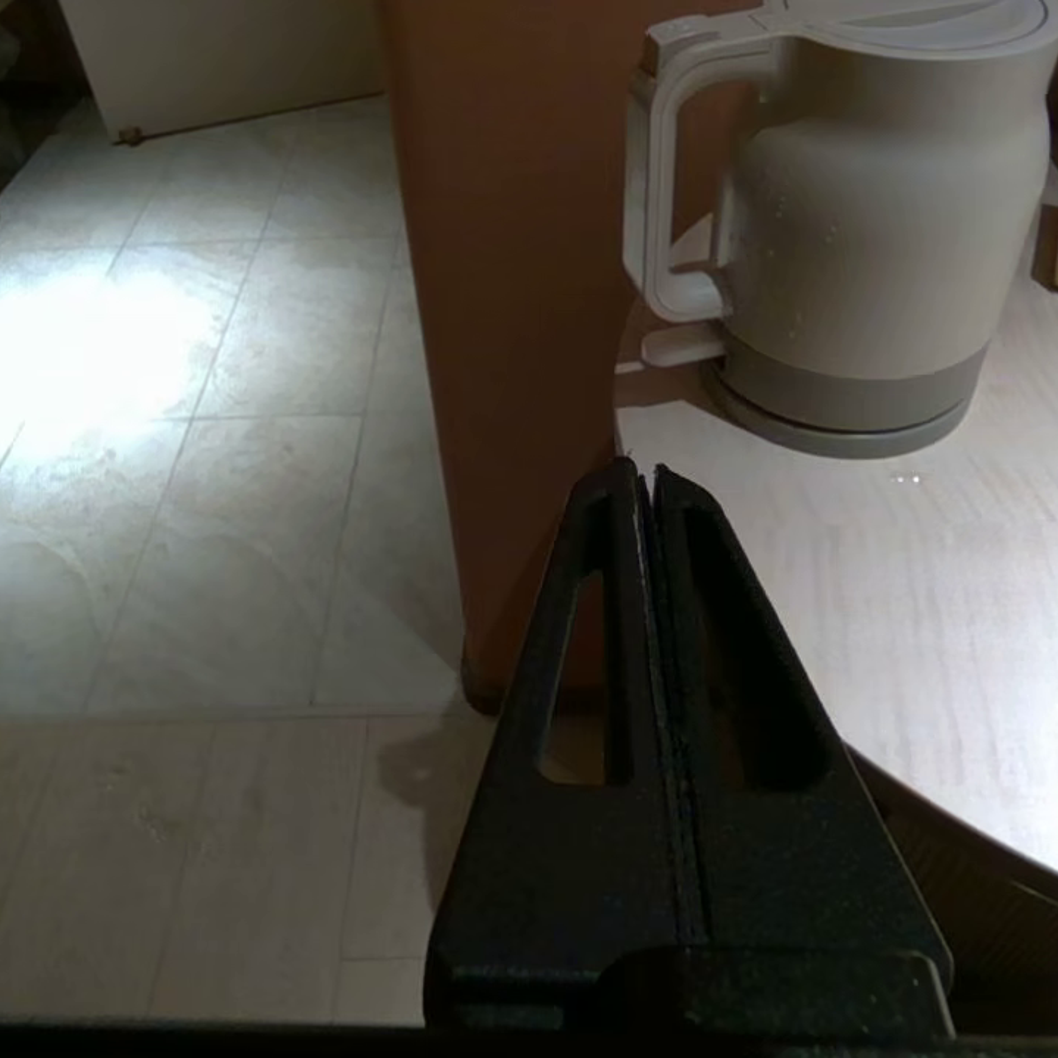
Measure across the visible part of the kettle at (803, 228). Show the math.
True size: about 17.1 cm
Edge pixels: (623, 228), (1030, 228)
Size in the image = 1030 - 623 = 407 px
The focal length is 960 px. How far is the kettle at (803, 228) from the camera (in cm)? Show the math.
Distance = focal length * true size / size in the image = 960 * 17.1 / 407 = 40.3 cm
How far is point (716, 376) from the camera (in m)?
0.479
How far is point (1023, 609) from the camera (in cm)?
39.5
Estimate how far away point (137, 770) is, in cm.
112.6
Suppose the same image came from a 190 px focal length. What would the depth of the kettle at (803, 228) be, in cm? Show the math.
Distance = focal length * true size / size in the image = 190 * 17.1 / 407 = 8.0 cm
